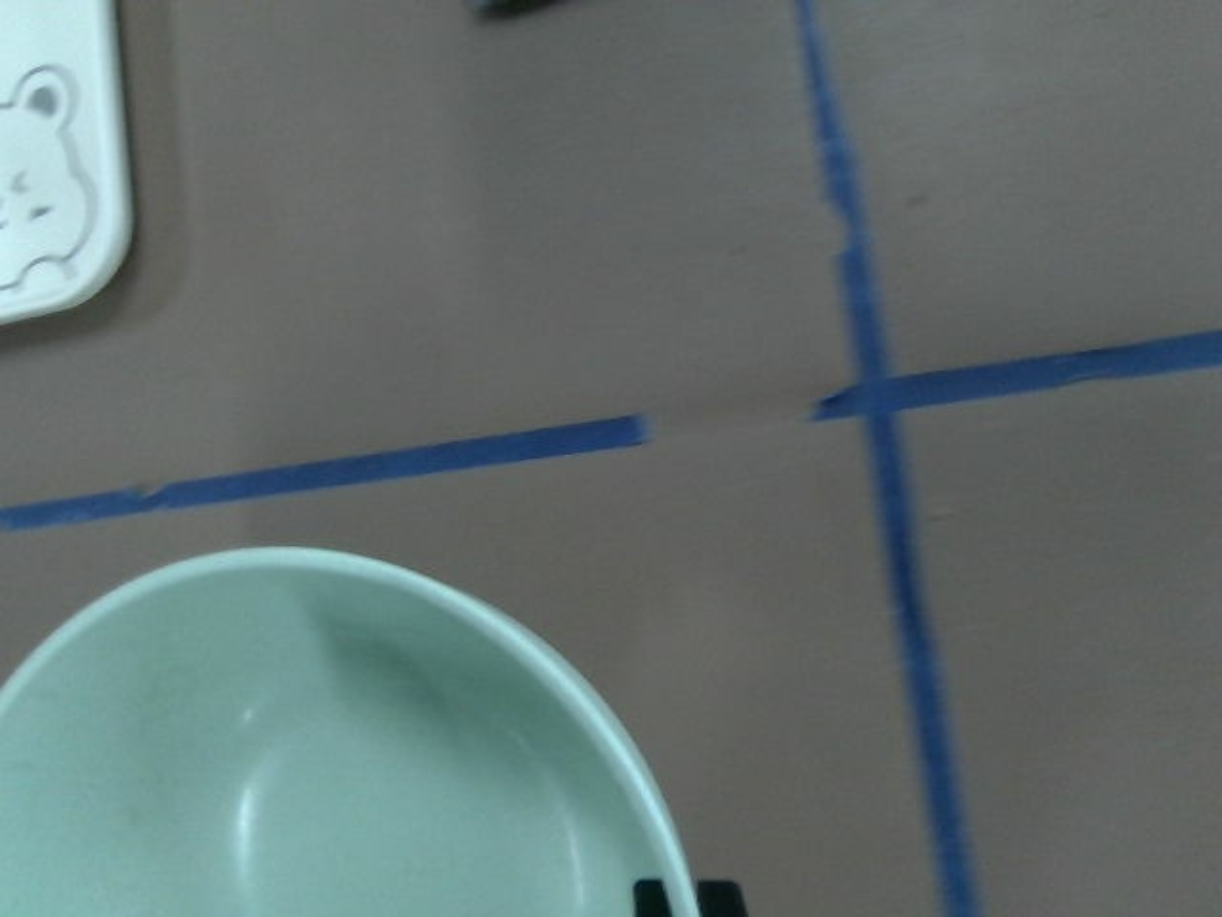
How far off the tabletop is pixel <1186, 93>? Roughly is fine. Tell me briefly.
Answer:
It's 0.00m up.
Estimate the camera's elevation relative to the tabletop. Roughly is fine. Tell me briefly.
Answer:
It's 0.27m up.
